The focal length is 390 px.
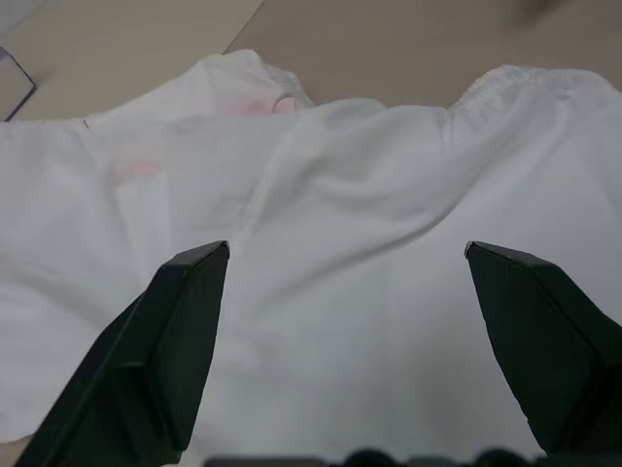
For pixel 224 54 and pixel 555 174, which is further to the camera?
pixel 224 54

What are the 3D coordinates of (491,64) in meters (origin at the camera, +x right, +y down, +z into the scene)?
(0.133, -0.127, 0.280)

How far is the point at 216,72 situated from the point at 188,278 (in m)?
0.315

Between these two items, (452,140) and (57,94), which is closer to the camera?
(452,140)

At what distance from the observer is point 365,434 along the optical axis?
15.1 centimetres

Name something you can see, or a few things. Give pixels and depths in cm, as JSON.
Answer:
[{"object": "cloth", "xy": [339, 175], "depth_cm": 22.8}]

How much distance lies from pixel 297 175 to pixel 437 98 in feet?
0.392

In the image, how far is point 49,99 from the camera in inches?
15.66

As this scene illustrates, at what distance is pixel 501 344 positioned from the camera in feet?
0.285

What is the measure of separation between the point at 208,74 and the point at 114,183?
0.133 metres

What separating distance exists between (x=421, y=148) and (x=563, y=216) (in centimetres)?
8.3

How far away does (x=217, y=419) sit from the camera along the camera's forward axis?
0.539 ft

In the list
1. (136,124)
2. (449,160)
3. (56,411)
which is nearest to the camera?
(56,411)

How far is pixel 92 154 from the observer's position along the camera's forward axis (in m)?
0.318

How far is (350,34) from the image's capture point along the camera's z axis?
350 mm

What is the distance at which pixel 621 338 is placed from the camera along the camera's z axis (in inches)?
2.43

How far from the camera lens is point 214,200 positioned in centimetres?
24.3

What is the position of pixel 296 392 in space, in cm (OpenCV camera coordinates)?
(-0.6, 6.8, 16.5)
